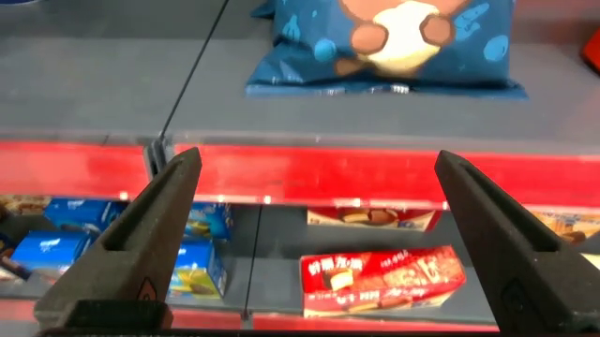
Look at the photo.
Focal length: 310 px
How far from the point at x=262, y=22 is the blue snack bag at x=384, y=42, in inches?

I'd say 6.2in.

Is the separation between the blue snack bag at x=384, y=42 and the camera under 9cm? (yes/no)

no

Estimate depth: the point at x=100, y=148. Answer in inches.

Looks like 8.4in.

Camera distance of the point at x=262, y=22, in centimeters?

Roughly 30.9cm.

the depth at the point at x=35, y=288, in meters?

Estimated at 0.545m.

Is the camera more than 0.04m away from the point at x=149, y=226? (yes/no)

yes

